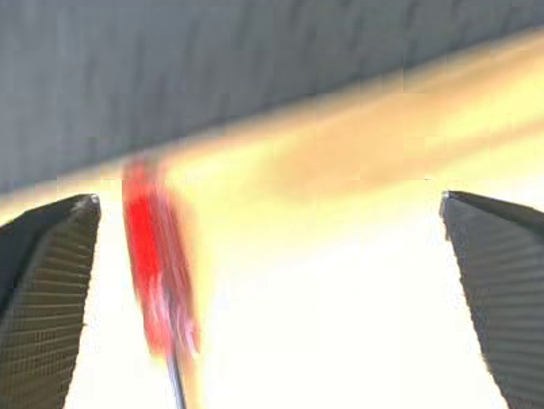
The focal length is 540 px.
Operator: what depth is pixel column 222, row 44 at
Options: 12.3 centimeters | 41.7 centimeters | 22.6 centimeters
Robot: 22.6 centimeters
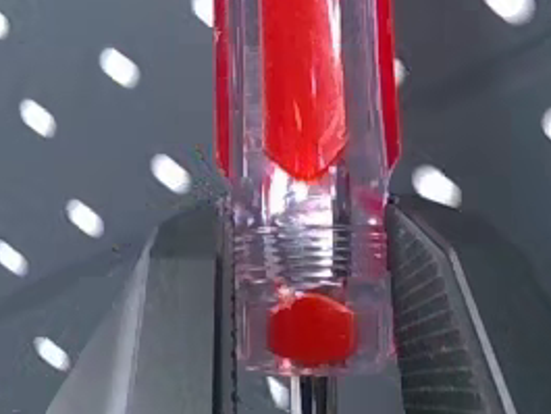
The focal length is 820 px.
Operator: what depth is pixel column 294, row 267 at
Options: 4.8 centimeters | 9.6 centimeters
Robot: 9.6 centimeters
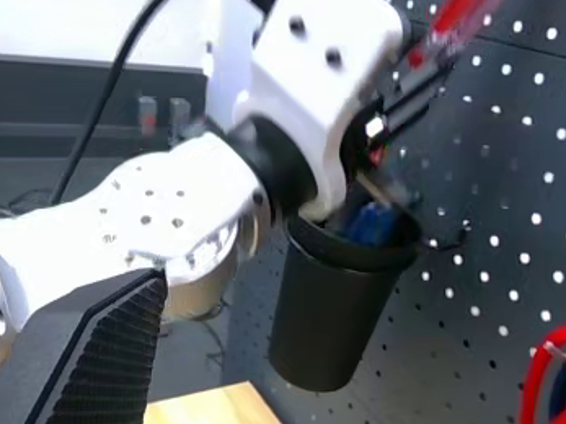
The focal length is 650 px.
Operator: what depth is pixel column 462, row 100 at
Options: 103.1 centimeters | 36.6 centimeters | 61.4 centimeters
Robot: 36.6 centimeters
